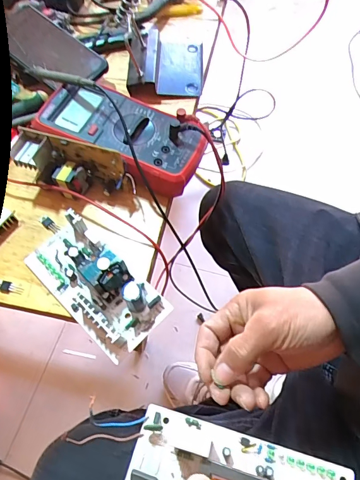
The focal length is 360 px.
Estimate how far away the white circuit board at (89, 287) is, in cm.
33.8
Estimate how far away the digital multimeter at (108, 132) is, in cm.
40.1
